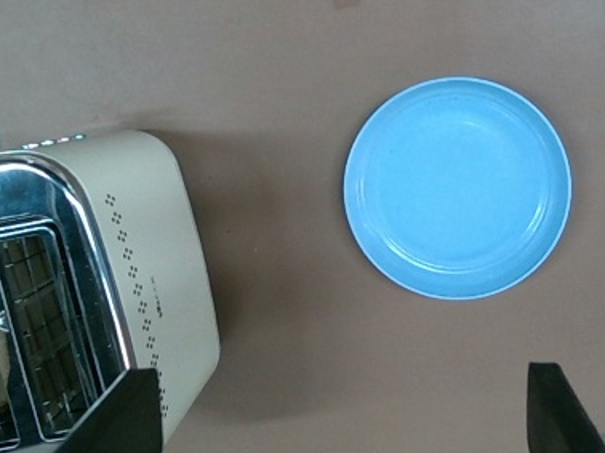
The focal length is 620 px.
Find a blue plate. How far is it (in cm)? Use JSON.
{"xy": [458, 173], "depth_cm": 55.6}
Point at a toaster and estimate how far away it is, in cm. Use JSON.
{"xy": [74, 226], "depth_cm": 39.3}
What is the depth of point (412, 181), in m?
0.559
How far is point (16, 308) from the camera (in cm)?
40.8
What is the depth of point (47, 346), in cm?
41.4
